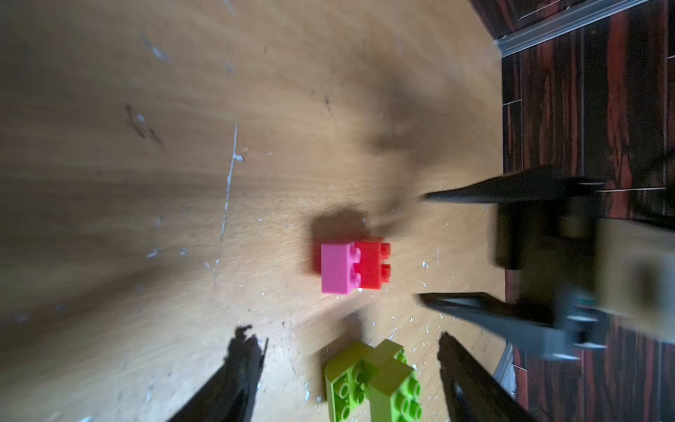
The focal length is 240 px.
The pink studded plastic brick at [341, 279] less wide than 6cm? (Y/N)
Y.

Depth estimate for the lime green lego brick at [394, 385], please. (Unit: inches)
Approx. 6.4in.

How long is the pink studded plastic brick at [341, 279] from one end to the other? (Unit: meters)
Approx. 0.033m.

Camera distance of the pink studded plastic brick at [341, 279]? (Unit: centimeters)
Approx. 16.4cm.

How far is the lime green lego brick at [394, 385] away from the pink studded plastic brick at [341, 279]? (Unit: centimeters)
Approx. 7.7cm.

